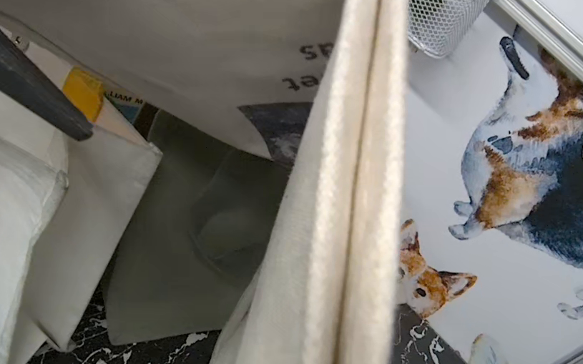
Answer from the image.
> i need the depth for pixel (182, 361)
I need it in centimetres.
50.8 cm, roughly.
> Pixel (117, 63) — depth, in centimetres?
About 19.8 cm.
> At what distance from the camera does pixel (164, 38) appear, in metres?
That's 0.177 m.
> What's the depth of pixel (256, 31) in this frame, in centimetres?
16.9 cm or so.
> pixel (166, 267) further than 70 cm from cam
no
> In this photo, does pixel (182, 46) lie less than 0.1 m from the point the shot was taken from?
no
